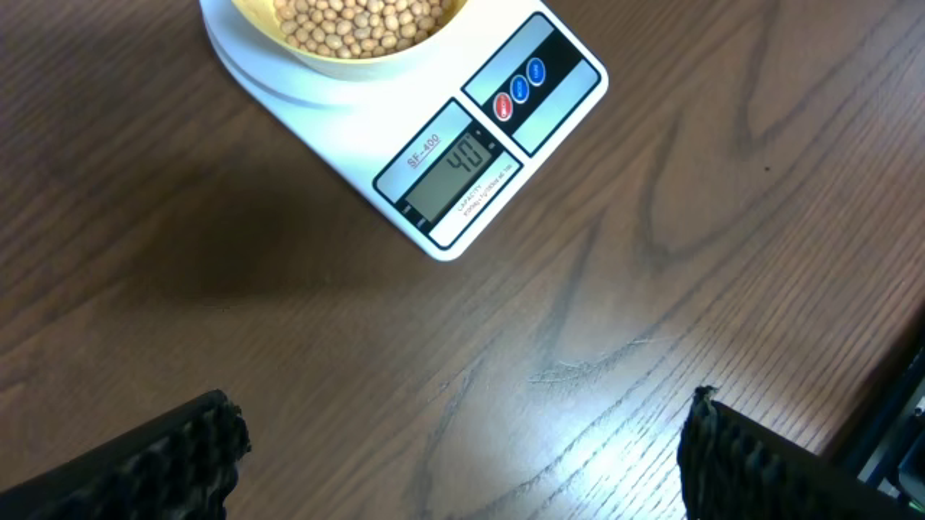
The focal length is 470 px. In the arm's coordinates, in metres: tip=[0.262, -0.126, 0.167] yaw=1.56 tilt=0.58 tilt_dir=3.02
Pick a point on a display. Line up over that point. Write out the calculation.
Display: pixel (464, 163)
Spot straight below the gripper: (442, 356)
Error right in the image ~ 0.011 m
Error up in the image ~ 0.107 m
Image right, in the arm's axes = (cos(yaw), sin(yaw)) = (cos(1.56), sin(1.56)) = (0.011, 1.000)
Image up, in the arm's axes = (-sin(yaw), cos(yaw)) = (-1.000, 0.011)
Move = error right * image right + error up * image up = 0.011 * (0.011, 1.000) + 0.107 * (-1.000, 0.011) = (-0.107, 0.012) m
Target = tip + move = (0.262, -0.126) + (-0.107, 0.012) = (0.155, -0.114) m
Length of the move = sqrt((-0.107)**2 + 0.012**2) = 0.108 m
Lined up before the move (within 0.02 m)? 0.108 >= 0.02, so no
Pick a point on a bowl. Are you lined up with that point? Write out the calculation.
Bowl: pixel (367, 70)
Spot straight below the gripper: (442, 356)
Error right in the image ~ -0.038 m
Error up in the image ~ 0.137 m
Image right, in the arm's axes = (cos(yaw), sin(yaw)) = (cos(1.56), sin(1.56)) = (0.011, 1.000)
Image up, in the arm's axes = (-sin(yaw), cos(yaw)) = (-1.000, 0.011)
Move = error right * image right + error up * image up = -0.038 * (0.011, 1.000) + 0.137 * (-1.000, 0.011) = (-0.137, -0.036) m
Target = tip + move = (0.262, -0.126) + (-0.137, -0.036) = (0.125, -0.162) m
Length of the move = sqrt((-0.137)**2 + (-0.036)**2) = 0.142 m
Lined up (within 0.02 m)? 0.142 >= 0.02, so no
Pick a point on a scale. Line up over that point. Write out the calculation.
Scale: pixel (438, 136)
Spot straight below the gripper: (442, 356)
Error right in the image ~ -0.004 m
Error up in the image ~ 0.121 m
Image right, in the arm's axes = (cos(yaw), sin(yaw)) = (cos(1.56), sin(1.56)) = (0.011, 1.000)
Image up, in the arm's axes = (-sin(yaw), cos(yaw)) = (-1.000, 0.011)
Move = error right * image right + error up * image up = -0.004 * (0.011, 1.000) + 0.121 * (-1.000, 0.011) = (-0.121, -0.003) m
Target = tip + move = (0.262, -0.126) + (-0.121, -0.003) = (0.141, -0.129) m
Length of the move = sqrt((-0.121)**2 + (-0.003)**2) = 0.121 m
Lined up before the move (within 0.02 m)? 0.121 >= 0.02, so no
